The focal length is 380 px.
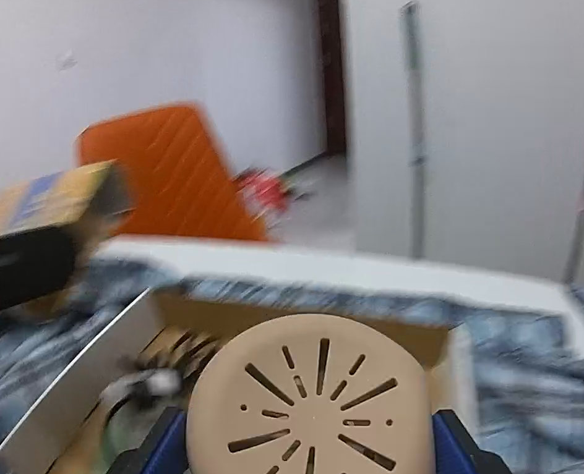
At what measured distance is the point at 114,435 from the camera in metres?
0.176

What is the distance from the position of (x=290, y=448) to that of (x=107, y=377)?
19.9cm

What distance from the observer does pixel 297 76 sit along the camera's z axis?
3.540 meters

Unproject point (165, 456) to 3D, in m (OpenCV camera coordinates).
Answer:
(-0.035, 0.058, 0.086)

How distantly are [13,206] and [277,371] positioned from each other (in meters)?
0.126

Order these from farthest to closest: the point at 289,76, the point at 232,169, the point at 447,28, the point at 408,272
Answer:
the point at 289,76 → the point at 232,169 → the point at 447,28 → the point at 408,272

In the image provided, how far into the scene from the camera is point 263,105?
3.081 m

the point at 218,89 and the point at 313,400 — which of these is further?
the point at 218,89

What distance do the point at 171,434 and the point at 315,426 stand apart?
0.043 meters

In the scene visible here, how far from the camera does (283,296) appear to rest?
1.133 feet

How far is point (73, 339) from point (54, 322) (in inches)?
2.18

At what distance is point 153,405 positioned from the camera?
0.628 feet

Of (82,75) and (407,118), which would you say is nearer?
(407,118)

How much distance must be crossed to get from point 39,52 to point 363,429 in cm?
195.0

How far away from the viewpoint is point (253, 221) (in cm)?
101.2

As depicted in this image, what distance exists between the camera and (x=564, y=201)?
40.82 inches

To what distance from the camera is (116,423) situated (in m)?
0.180

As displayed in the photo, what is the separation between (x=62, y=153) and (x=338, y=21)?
3.133 m

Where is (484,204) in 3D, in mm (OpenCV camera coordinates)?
(654, -137, 1188)

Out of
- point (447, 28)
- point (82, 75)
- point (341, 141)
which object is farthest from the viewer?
point (341, 141)

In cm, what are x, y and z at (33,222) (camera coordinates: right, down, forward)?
(-9.1, -1.0, 11.2)

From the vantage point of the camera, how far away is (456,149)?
1.173m

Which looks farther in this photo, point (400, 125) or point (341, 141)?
point (341, 141)
